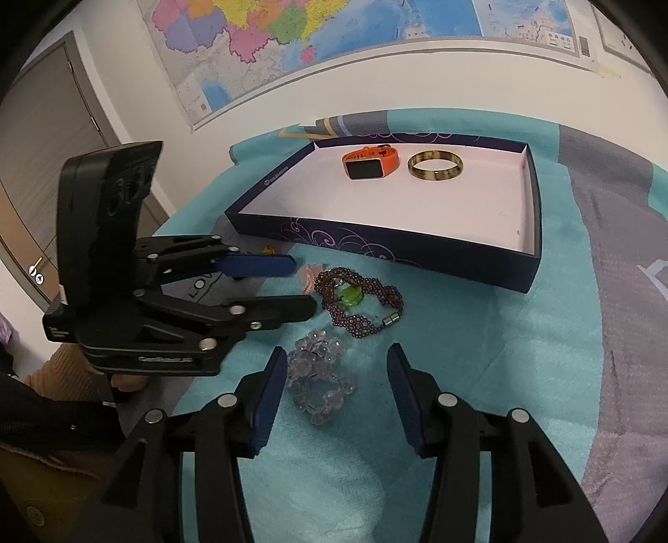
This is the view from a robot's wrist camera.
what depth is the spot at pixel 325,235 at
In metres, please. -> 0.198 m
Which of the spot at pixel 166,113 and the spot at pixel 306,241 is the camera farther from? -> The spot at pixel 166,113
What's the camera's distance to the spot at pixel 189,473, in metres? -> 0.117 m
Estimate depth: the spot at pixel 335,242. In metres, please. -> 0.200 m
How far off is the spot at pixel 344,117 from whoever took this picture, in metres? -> 0.361 m
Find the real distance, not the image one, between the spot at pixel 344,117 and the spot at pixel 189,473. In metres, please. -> 0.491 m
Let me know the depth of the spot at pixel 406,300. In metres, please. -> 0.156 m
